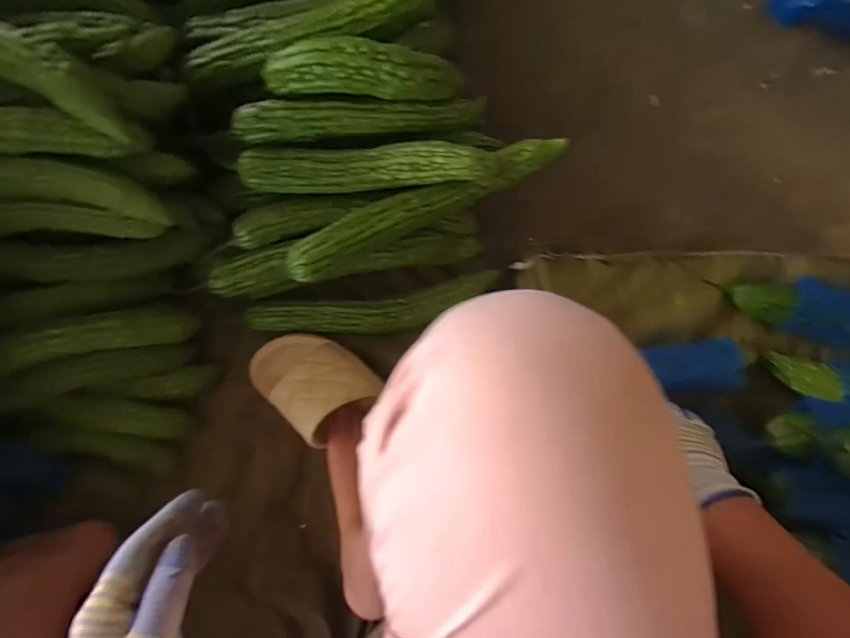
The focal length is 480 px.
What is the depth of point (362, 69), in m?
0.455
